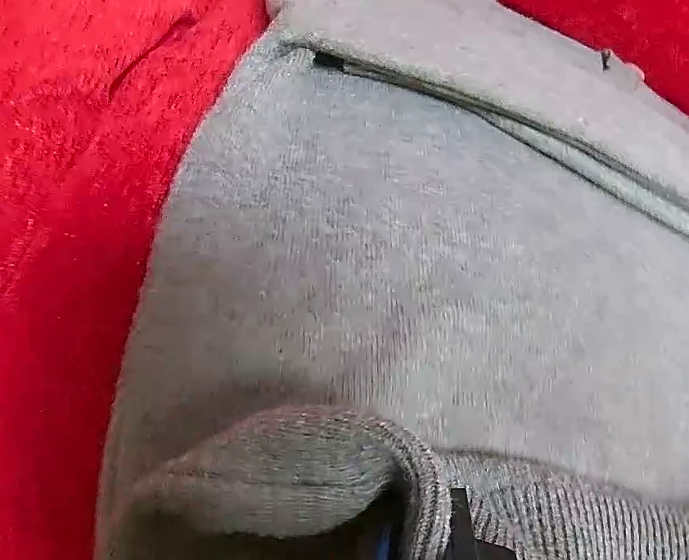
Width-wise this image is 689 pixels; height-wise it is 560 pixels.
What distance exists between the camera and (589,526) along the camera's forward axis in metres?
0.13

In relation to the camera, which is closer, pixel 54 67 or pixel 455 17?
pixel 54 67

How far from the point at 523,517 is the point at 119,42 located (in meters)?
0.26

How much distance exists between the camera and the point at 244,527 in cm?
10.8

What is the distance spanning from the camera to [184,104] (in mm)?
192

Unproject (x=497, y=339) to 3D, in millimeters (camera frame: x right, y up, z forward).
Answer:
(55, -21, 175)

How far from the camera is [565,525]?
131mm

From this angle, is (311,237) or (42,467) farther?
(311,237)

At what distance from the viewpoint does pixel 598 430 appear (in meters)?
0.17

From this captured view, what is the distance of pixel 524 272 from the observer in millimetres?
196

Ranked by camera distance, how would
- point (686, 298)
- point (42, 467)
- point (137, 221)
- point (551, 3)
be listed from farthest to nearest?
1. point (551, 3)
2. point (686, 298)
3. point (137, 221)
4. point (42, 467)

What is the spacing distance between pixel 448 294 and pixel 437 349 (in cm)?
2.3

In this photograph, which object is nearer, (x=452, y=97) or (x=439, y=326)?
(x=439, y=326)

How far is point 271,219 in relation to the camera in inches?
7.00

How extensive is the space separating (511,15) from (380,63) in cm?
20.0

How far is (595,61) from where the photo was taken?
1.182 feet

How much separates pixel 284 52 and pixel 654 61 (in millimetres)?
373

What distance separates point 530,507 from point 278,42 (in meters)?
0.21

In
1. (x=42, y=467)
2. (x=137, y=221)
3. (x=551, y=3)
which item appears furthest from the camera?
(x=551, y=3)

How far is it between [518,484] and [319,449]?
7.1cm

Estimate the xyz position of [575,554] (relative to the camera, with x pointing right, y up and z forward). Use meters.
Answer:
(0.069, -0.082, 0.125)

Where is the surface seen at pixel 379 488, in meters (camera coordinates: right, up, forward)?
(0.007, -0.045, 0.104)

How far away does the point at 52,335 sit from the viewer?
0.444ft
